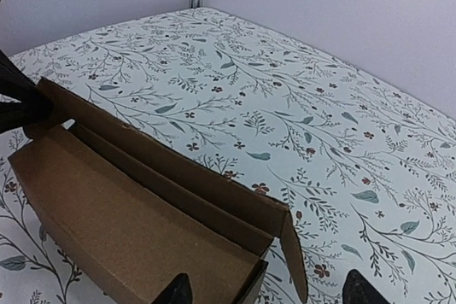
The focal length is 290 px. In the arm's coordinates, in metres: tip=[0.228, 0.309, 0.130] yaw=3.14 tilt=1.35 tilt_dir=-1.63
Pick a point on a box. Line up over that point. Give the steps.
Box: pixel (141, 215)
Spot straight below the gripper: below the image
Offset right in the image ≈ -0.059 m
Offset up in the image ≈ 0.045 m
Image right, in the arm's axes = (cos(yaw), sin(yaw)) = (cos(3.14), sin(3.14)) = (-1.000, 0.002)
Image up, in the arm's axes = (-sin(yaw), cos(yaw)) = (-0.002, -1.000)
Move = offset right × image right + offset up × image up = -0.059 × (-1.000, 0.002) + 0.045 × (-0.002, -1.000) = (0.059, -0.045) m
Goal = tip + move = (0.228, 0.309) + (0.059, -0.045) = (0.287, 0.264) m
Distance to move = √(0.059² + (-0.045)²) = 0.074 m
Lined up already (within 0.02 m)? 0.074 ≥ 0.02, so no
